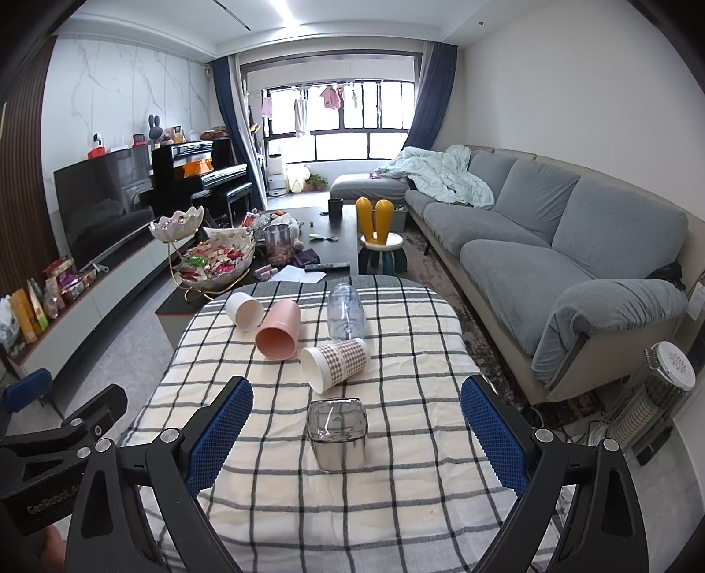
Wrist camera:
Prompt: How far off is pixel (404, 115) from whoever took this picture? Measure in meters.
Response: Maybe 3.924 meters.

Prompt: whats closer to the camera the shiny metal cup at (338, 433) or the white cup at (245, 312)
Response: The shiny metal cup is in front.

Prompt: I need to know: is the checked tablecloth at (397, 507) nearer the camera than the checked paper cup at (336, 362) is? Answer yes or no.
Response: yes

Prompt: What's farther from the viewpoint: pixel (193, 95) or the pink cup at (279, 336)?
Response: Farther: pixel (193, 95)

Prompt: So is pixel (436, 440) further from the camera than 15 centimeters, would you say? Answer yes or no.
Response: yes

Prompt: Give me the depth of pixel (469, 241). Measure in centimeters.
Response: Roughly 127.8 centimeters.

